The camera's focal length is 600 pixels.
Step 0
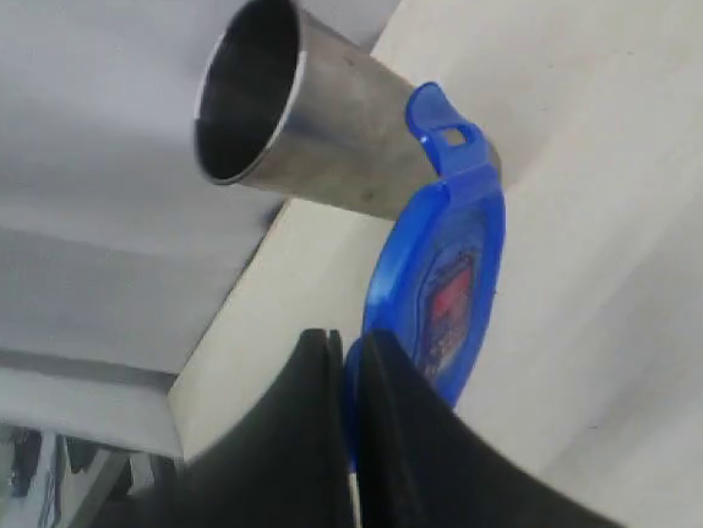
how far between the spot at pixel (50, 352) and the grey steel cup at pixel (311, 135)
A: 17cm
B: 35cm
B: 35cm
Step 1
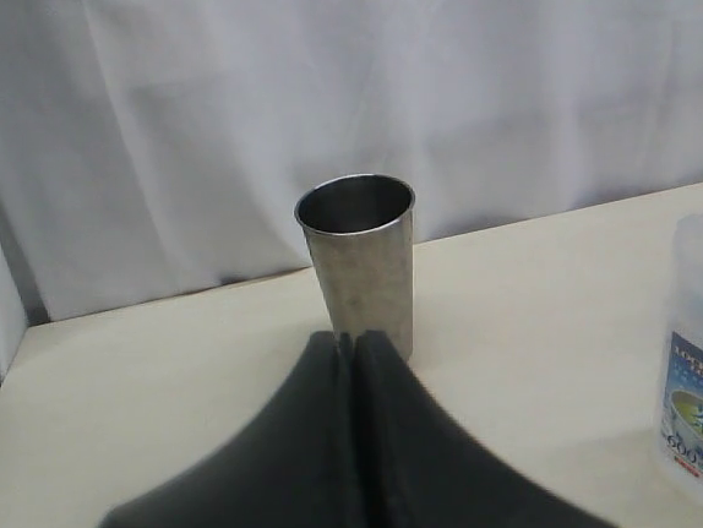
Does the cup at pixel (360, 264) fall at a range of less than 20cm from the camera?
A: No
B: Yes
A: No
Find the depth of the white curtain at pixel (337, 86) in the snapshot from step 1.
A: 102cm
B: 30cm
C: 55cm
C: 55cm
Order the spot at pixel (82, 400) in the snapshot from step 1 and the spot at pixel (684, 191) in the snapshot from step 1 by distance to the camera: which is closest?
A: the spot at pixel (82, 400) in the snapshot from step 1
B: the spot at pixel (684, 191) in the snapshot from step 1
A: the spot at pixel (82, 400) in the snapshot from step 1
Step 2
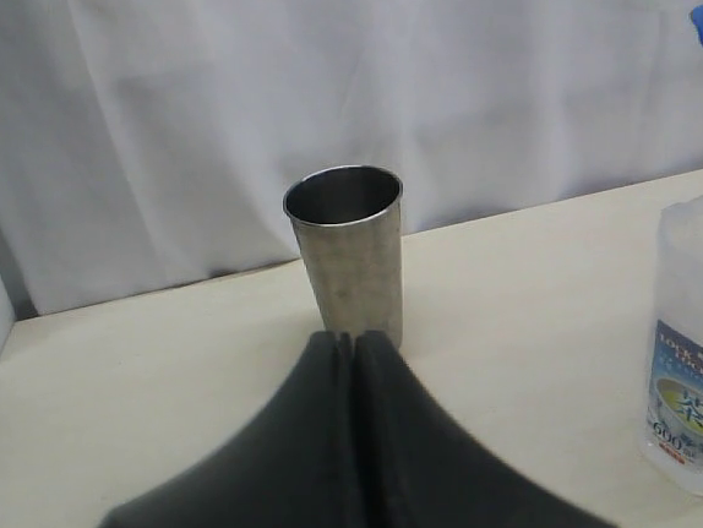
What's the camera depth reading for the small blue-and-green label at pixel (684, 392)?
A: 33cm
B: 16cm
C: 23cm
A: 33cm
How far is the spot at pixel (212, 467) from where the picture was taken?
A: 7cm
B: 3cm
A: 7cm
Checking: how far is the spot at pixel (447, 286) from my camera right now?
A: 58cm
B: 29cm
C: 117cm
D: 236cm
A: 58cm
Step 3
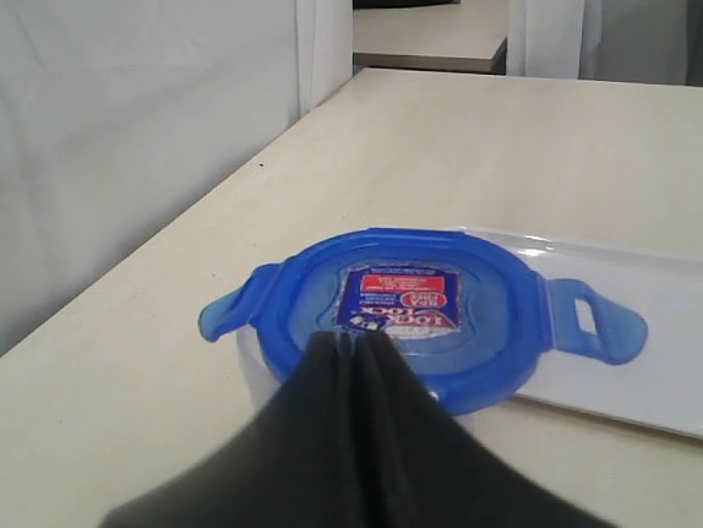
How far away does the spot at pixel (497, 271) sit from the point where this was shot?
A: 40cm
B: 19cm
B: 19cm
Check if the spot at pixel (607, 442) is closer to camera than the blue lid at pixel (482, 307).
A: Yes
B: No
B: No
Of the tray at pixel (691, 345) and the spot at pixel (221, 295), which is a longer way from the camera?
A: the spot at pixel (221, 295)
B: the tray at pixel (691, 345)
A: the spot at pixel (221, 295)
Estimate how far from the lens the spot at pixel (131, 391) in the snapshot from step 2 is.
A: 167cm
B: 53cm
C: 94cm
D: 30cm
B: 53cm
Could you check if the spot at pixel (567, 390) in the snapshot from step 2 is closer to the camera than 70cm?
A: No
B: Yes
B: Yes
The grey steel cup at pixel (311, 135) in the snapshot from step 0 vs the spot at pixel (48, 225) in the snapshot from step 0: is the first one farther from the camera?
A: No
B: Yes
A: No
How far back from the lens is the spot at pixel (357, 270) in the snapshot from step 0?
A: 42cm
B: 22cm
A: 42cm
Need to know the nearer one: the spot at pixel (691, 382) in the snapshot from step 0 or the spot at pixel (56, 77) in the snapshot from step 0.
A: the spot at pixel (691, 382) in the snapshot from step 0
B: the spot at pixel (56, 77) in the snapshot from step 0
A: the spot at pixel (691, 382) in the snapshot from step 0
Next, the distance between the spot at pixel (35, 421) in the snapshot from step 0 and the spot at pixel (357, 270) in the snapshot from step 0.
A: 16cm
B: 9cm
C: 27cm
C: 27cm
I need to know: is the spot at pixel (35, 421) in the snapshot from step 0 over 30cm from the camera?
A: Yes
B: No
A: Yes
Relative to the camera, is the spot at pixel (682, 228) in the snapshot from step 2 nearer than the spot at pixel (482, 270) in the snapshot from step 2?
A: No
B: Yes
B: Yes
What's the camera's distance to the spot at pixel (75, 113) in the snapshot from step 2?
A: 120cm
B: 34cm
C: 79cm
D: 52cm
D: 52cm
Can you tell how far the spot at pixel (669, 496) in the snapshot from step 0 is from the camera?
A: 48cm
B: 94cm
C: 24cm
C: 24cm
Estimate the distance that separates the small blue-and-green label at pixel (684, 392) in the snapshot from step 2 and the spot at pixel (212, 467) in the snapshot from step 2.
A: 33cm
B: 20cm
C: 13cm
A: 33cm
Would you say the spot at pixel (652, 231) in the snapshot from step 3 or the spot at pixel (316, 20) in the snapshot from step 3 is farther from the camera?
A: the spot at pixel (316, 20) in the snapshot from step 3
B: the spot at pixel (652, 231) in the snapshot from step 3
A: the spot at pixel (316, 20) in the snapshot from step 3
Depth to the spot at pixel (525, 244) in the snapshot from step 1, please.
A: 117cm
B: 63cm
B: 63cm
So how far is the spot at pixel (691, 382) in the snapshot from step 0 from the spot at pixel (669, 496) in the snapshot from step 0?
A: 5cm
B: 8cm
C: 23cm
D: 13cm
A: 5cm
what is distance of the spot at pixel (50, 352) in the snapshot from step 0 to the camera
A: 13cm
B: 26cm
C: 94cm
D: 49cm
D: 49cm
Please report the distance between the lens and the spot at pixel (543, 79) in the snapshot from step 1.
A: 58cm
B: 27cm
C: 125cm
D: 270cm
A: 58cm
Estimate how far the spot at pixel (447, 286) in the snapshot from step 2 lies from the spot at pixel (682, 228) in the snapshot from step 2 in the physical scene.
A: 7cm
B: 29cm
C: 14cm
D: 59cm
B: 29cm
